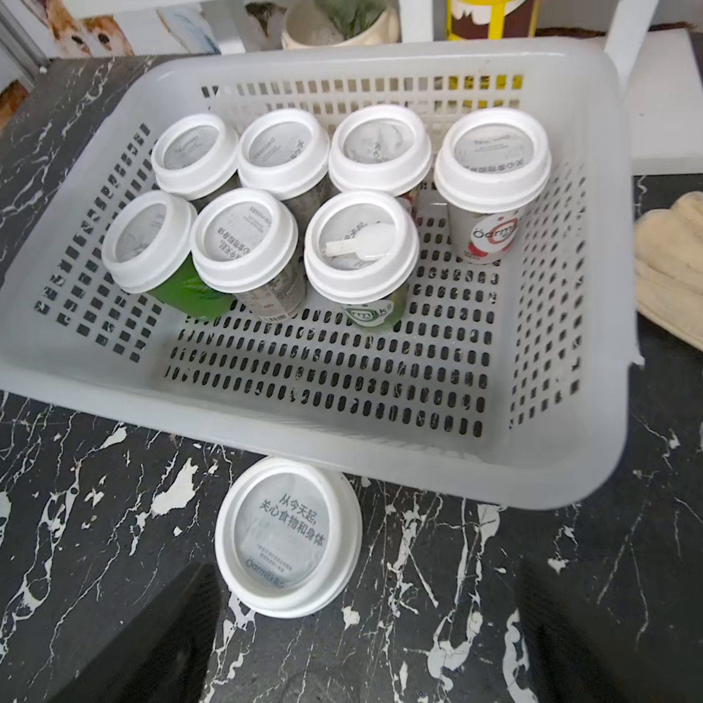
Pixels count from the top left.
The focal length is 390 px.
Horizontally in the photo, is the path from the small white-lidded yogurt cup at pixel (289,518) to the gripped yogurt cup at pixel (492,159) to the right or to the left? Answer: right
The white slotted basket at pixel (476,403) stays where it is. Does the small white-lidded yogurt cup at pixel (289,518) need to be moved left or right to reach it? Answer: right
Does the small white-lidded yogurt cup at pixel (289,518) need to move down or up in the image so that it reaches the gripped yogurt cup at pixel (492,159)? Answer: up
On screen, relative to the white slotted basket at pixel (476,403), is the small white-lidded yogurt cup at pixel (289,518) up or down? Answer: down
